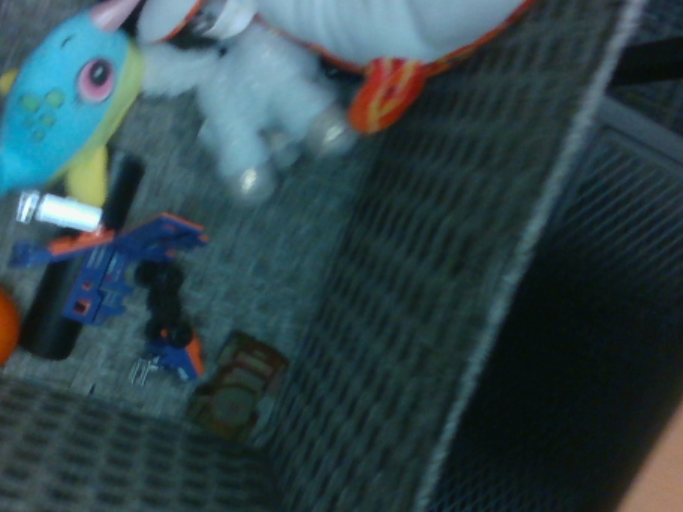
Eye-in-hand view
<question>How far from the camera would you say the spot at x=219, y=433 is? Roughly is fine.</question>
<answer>Approx. 26 inches.</answer>
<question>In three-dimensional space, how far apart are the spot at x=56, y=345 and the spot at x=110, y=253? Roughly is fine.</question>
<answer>Approx. 3 inches.</answer>
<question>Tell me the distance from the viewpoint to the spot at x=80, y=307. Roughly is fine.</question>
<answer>Approx. 24 inches.</answer>
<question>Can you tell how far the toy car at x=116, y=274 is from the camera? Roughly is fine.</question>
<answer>Approx. 24 inches.</answer>
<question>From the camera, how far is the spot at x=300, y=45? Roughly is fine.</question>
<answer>Approx. 23 inches.</answer>
